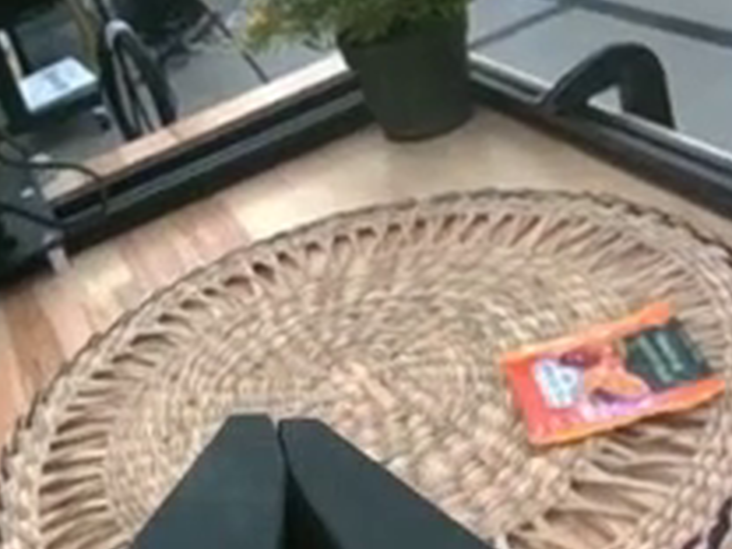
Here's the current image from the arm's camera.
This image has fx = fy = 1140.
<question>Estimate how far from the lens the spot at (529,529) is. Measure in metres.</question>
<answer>about 0.445 meters</answer>
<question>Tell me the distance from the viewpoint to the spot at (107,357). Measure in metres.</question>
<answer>about 0.634 meters</answer>
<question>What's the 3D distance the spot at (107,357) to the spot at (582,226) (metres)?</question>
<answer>about 0.265 meters</answer>
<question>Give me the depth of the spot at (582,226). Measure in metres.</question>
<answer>about 0.623 meters</answer>
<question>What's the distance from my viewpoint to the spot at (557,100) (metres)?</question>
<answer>about 0.732 meters</answer>
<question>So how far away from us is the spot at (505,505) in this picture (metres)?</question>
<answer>about 0.456 meters</answer>
